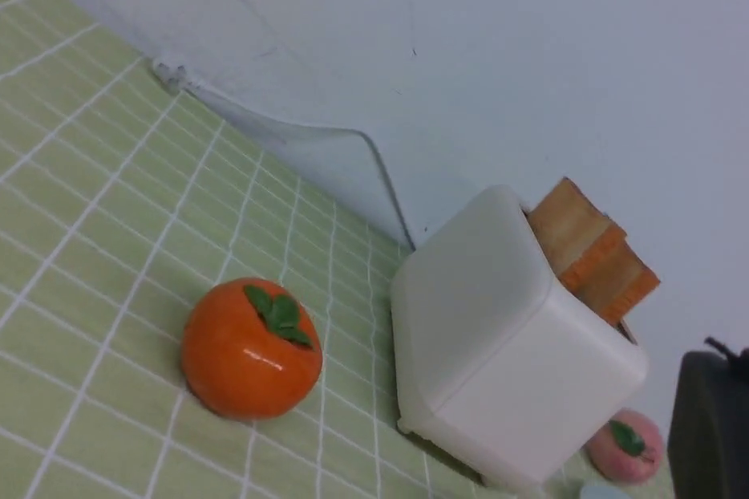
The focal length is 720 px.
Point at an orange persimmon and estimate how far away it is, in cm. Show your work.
Position in the image: (250, 343)
Endpoints: (199, 301), (299, 401)
Size in pixels = sqrt((299 - 199)**2 + (401 - 301)**2) = 141 px
Physical size ~ 7.9 cm
Depth = focal length * physical size / size in pixels = 720 * 7.9 / 141 = 40.3 cm
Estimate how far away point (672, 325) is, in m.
0.976
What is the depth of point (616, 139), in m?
0.846
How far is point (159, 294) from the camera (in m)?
0.447
